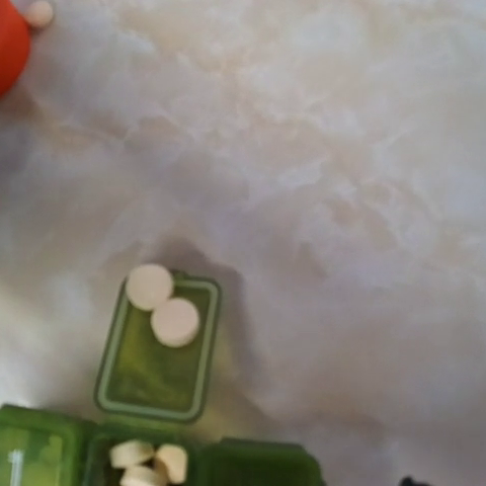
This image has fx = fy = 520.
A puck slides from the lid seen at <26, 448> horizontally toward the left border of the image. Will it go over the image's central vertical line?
no
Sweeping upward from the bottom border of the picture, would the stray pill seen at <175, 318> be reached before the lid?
no
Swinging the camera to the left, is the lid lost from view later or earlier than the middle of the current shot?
later
